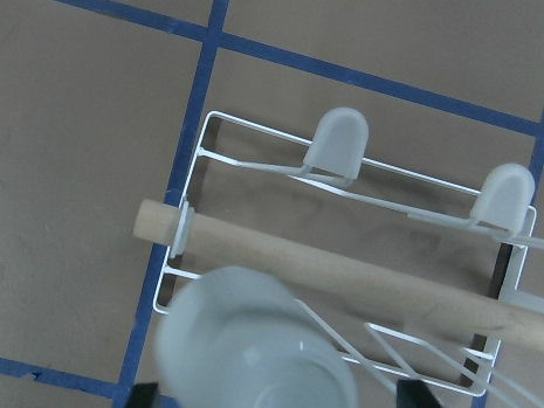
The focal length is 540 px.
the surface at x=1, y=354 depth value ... 0.334 m
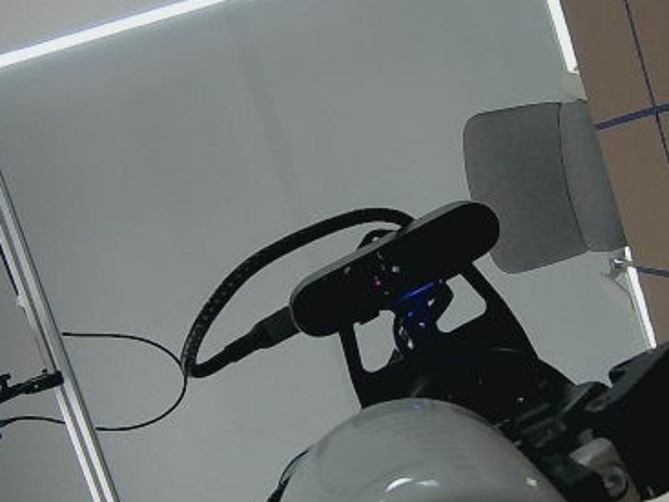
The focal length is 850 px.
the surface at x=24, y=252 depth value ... 1.413 m
